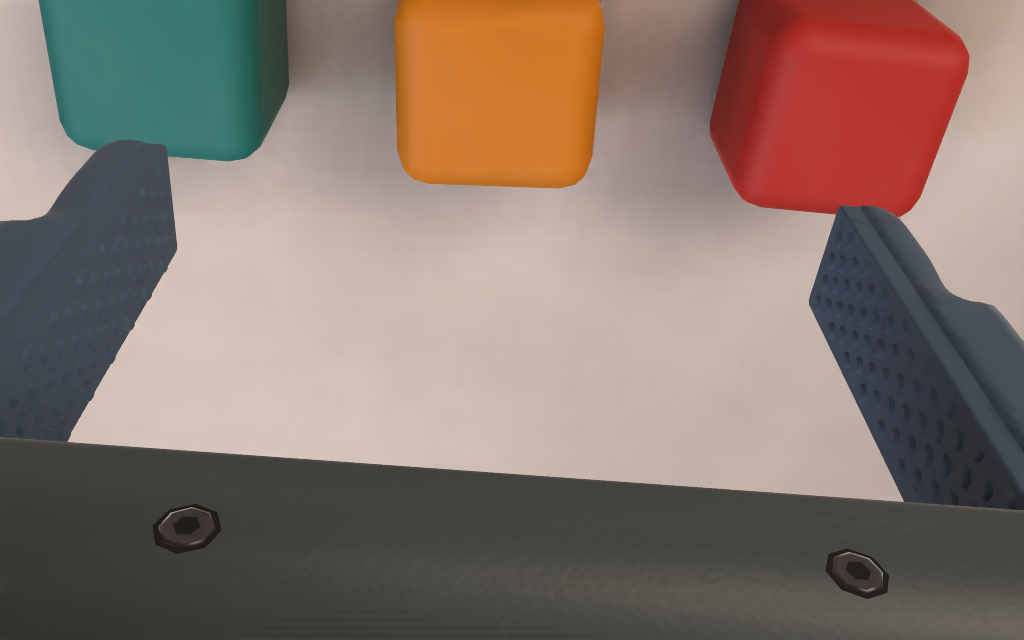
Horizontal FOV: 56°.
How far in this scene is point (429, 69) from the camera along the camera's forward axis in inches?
8.49

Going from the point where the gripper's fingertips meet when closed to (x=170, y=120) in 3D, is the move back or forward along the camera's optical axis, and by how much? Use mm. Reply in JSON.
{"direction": "forward", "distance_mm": 59}

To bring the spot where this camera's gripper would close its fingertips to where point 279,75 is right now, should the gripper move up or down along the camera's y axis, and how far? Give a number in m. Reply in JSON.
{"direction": "up", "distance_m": 0.047}

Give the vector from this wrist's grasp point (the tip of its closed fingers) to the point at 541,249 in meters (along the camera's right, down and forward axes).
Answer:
(0.010, -0.006, 0.134)

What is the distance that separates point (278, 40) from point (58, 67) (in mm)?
52

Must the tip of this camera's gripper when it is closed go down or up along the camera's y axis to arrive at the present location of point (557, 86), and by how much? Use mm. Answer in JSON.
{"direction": "up", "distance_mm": 37}

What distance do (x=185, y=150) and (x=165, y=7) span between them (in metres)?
0.034

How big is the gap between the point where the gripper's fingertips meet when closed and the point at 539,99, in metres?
0.067

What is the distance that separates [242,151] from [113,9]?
4.1 centimetres

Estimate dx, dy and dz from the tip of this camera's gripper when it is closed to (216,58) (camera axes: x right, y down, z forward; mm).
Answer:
(-65, -42, 51)

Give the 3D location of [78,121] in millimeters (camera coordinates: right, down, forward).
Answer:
(-100, -46, 222)

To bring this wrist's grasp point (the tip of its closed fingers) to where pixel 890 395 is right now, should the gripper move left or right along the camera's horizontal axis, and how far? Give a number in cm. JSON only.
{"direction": "right", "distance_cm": 5.5}

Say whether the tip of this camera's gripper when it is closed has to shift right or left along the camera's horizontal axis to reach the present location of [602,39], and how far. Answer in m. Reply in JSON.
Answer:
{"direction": "right", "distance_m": 0.022}

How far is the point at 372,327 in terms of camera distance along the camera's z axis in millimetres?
312

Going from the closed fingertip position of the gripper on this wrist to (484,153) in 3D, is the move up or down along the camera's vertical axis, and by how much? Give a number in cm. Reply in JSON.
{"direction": "up", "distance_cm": 2.4}

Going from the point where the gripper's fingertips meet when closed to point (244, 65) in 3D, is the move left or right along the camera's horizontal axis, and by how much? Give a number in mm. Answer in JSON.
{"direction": "left", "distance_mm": 59}

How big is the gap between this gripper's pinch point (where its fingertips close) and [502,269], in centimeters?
13.7

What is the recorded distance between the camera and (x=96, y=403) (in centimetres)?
32.9

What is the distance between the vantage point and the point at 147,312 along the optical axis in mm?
308

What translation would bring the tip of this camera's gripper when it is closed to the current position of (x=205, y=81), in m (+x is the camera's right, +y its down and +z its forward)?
(-0.068, -0.038, 0.054)
